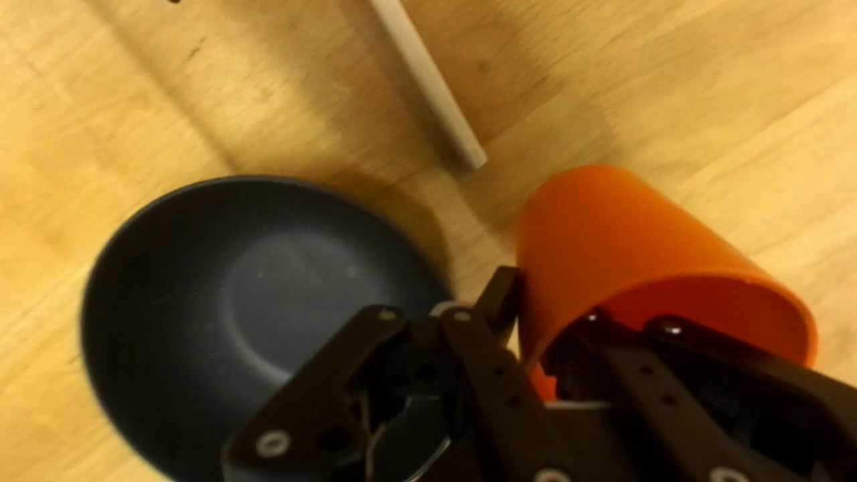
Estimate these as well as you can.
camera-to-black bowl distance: 0.265 meters.
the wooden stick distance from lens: 0.229 meters.
